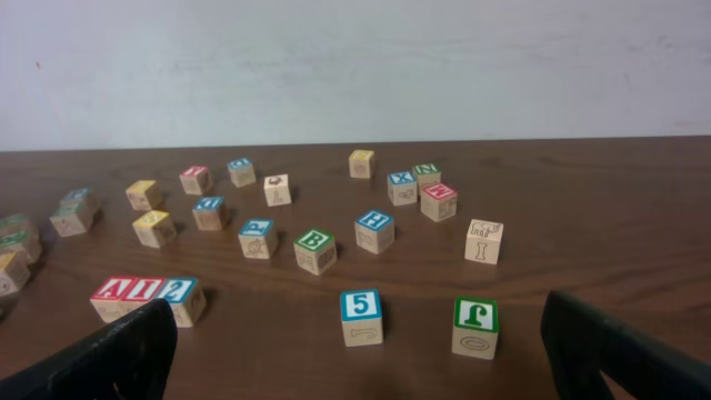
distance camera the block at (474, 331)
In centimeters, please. 25.1
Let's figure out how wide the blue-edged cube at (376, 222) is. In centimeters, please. 3.9
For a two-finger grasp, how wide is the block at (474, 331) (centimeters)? 3.1
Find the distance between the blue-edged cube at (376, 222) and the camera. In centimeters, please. 37.0
